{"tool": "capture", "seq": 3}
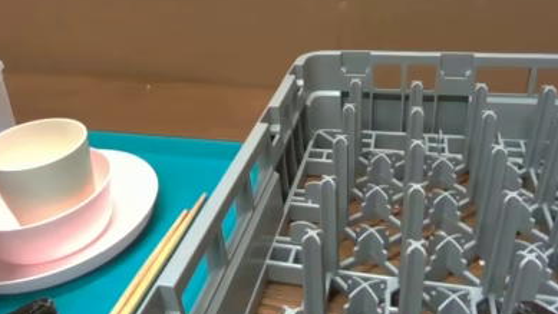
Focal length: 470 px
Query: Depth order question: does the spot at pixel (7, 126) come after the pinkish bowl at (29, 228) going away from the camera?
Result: yes
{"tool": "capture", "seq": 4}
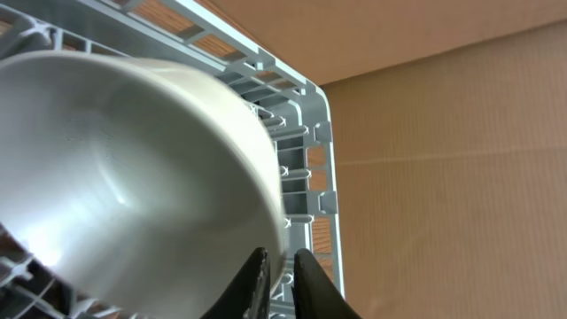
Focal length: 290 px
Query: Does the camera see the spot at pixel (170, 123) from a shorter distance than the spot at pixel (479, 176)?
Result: yes
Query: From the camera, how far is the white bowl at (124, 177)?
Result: around 0.134 m
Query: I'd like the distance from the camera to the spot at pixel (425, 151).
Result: around 0.541 m
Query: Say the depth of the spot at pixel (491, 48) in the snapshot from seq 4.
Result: around 0.507 m
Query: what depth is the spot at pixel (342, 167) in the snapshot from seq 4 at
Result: around 0.625 m
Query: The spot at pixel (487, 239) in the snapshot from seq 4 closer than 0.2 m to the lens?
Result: no
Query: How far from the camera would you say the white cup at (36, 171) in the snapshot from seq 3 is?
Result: around 0.321 m
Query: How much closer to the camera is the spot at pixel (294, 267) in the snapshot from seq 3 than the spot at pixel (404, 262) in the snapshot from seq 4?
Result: 0.198 m
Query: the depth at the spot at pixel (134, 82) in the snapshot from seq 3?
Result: around 0.724 m
